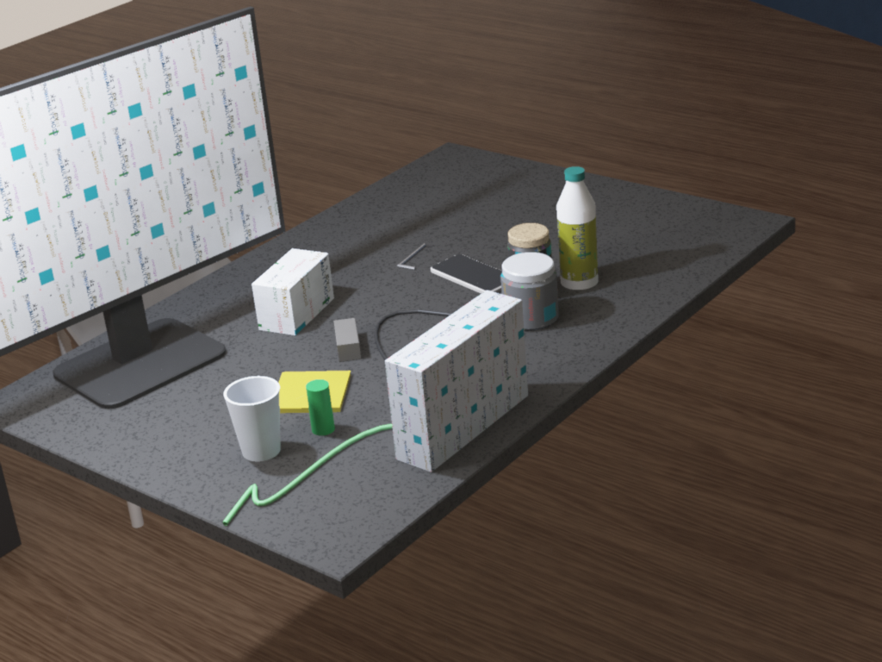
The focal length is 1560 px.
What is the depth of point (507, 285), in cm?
229.9
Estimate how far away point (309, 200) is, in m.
5.194
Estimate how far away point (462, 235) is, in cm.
263.6
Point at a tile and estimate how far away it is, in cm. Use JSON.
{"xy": [298, 395], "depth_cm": 219.8}
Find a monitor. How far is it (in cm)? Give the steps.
Position in the image: (133, 196)
Endpoints: (108, 53), (156, 389)
Size in pixels = √((156 − 108)² + (389 − 53)²) = 339 px
Physical size ≈ 48.3 cm
Distance from the camera = focal length × physical size ÷ size in pixels = 1560 × 48.3 ÷ 339 = 222.3 cm
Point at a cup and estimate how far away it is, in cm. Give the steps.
Position in the image: (256, 416)
Endpoints: (251, 377), (253, 460)
Size in pixels = √((253 − 251)² + (460 − 377)²) = 83 px
Physical size ≈ 11.1 cm
Distance from the camera = focal length × physical size ÷ size in pixels = 1560 × 11.1 ÷ 83 = 208.6 cm
